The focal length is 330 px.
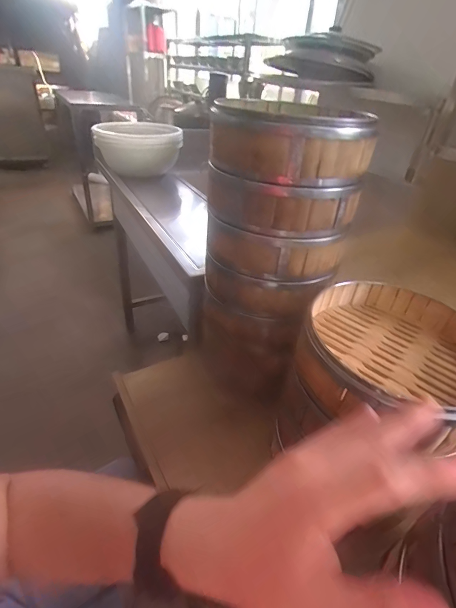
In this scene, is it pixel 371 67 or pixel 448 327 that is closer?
pixel 448 327

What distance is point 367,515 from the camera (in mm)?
174

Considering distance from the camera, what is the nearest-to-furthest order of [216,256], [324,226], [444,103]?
[324,226]
[216,256]
[444,103]

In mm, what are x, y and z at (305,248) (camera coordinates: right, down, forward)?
(99, -71, 426)

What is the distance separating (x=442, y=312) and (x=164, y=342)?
1.499 metres

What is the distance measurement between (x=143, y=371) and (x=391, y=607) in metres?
0.536

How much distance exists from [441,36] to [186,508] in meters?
2.167

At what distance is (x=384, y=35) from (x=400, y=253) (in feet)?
4.978

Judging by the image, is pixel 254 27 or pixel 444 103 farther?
pixel 254 27

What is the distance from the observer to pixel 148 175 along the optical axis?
130.6cm

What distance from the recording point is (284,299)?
0.469 m

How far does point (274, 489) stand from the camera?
0.207m

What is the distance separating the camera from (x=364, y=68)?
4.544ft

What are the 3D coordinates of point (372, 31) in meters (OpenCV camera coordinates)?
(0.685, -1.294, 1.578)

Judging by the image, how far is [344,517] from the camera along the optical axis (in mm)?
177

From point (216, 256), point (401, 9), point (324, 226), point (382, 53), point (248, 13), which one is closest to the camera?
point (324, 226)

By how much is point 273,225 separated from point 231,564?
33.4 centimetres

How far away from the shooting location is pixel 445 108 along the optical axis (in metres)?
0.891

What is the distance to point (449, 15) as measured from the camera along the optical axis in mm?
1501

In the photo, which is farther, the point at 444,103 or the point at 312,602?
the point at 444,103

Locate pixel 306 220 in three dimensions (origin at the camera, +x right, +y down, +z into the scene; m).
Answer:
(0.095, -0.102, 0.404)

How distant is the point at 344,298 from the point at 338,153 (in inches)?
7.48

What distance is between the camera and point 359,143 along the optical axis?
37.3 cm
